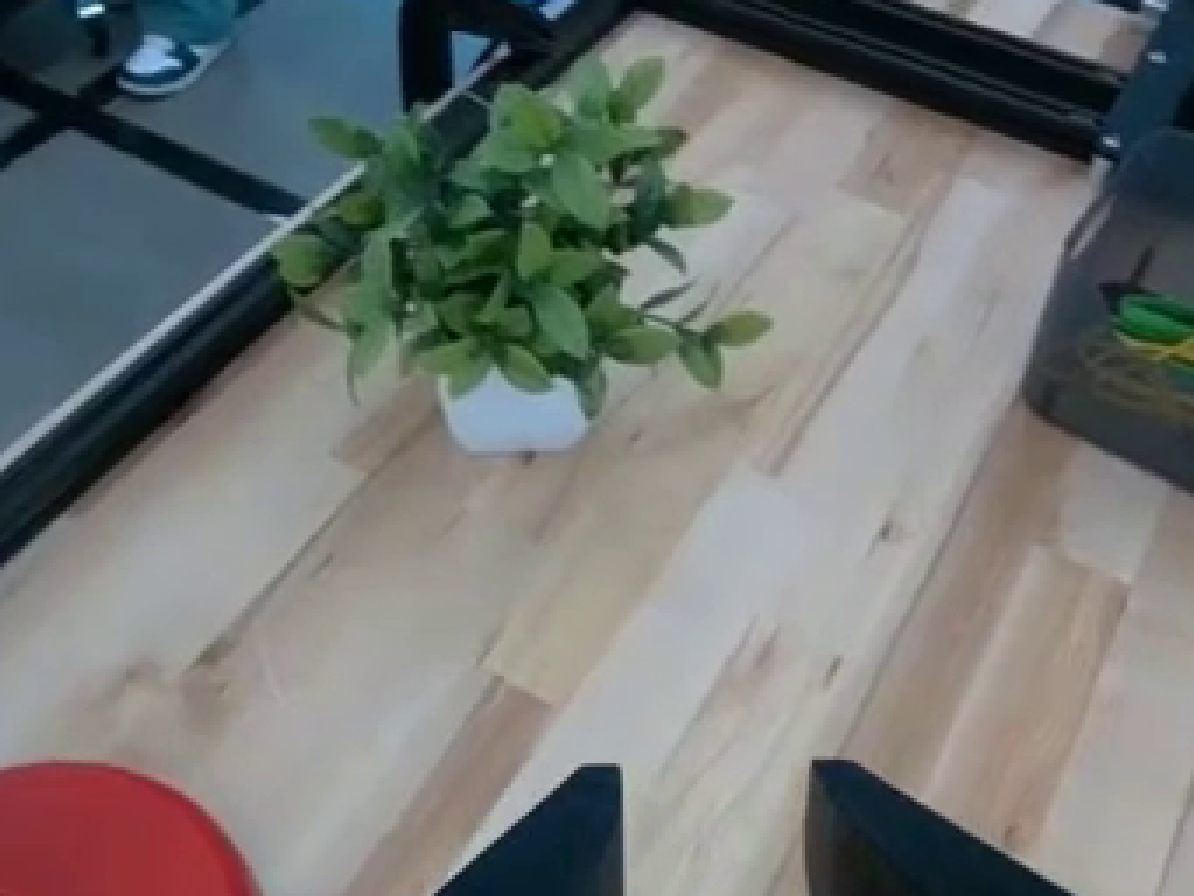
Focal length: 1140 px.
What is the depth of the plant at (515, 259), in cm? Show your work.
Actual size ≈ 9.0 cm
Edges: (486, 121), (543, 391)
Size in the image = √((543 - 486)² + (391 - 121)²) = 276 px
Depth = focal length × actual size / size in the image = 1140 × 9.0 / 276 = 37.2 cm
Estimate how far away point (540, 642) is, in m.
0.45
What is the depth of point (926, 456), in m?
0.52
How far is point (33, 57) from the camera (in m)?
2.15
